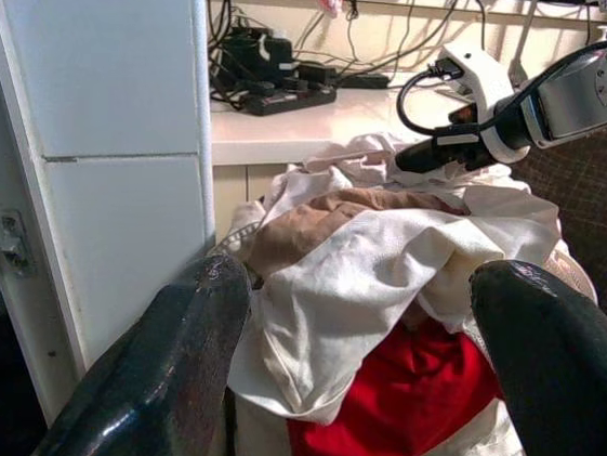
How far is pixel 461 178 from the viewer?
0.409 metres

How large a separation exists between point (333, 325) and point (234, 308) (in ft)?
0.713

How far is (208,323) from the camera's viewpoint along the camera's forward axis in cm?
7.4

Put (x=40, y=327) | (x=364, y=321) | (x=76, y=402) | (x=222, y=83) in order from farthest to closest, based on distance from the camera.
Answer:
(x=222, y=83)
(x=40, y=327)
(x=364, y=321)
(x=76, y=402)

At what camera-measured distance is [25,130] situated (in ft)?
1.072

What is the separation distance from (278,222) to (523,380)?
26.7 centimetres

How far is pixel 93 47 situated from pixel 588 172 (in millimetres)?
582

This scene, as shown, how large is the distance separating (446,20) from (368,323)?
1001 mm

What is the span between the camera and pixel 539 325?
73mm

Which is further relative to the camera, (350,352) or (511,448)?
(511,448)

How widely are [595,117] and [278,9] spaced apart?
2.578 ft

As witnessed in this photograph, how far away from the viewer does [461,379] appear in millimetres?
293

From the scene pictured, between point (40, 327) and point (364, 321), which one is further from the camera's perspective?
point (40, 327)

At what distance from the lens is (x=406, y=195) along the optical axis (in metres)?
0.359

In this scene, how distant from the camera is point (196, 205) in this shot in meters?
0.405

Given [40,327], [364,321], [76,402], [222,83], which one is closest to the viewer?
[76,402]

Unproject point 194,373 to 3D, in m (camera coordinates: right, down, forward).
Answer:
(-0.017, 0.023, 0.068)

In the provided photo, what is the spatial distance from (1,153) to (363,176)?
29.2cm

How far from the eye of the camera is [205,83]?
36.3 cm

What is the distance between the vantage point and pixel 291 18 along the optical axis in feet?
3.142

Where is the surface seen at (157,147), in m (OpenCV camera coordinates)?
(-0.122, -0.067, 0.370)

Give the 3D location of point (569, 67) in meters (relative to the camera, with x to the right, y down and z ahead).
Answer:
(0.200, -0.121, 0.320)

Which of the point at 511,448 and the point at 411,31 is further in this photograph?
the point at 411,31
